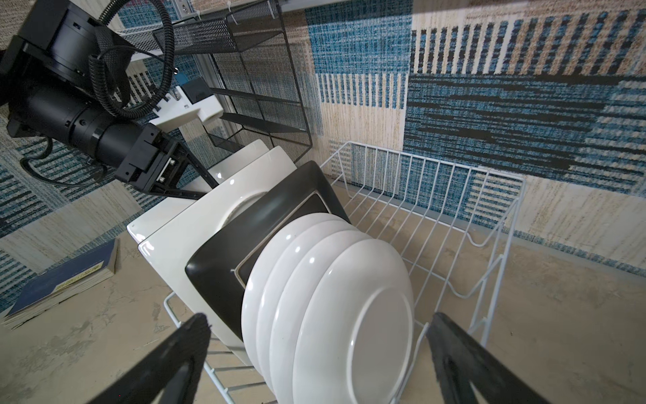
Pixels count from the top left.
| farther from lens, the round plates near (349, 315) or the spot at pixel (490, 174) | The spot at pixel (490, 174) |
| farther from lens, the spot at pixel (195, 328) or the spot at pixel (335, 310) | The spot at pixel (335, 310) |
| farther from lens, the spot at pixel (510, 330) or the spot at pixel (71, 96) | The spot at pixel (510, 330) |
